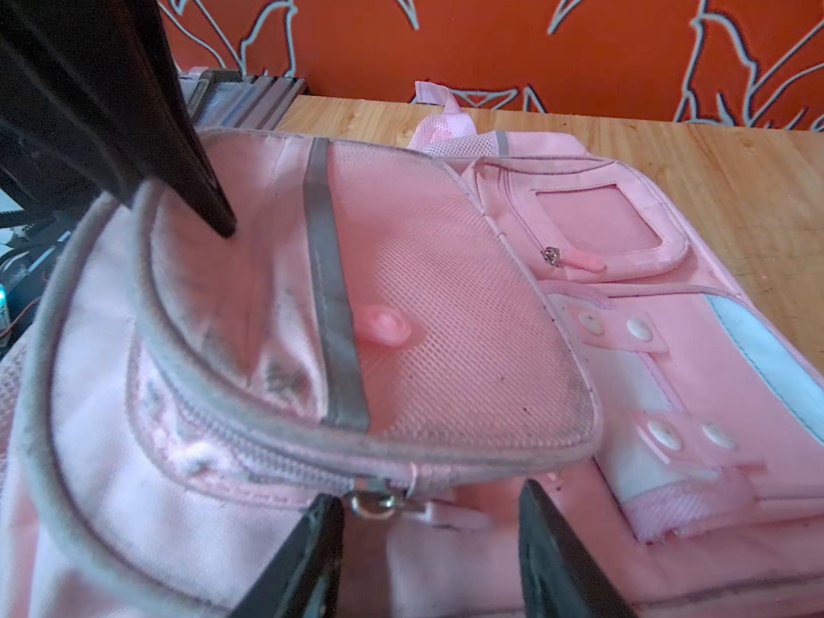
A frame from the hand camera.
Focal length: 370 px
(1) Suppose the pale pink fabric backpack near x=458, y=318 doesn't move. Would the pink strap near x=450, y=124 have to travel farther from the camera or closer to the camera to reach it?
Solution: closer
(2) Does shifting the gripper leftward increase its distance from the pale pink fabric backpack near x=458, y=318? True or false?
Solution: true
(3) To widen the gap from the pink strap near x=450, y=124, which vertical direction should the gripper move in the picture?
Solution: down
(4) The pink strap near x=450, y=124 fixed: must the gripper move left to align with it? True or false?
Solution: false
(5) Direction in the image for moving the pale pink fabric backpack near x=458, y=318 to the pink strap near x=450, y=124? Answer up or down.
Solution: up
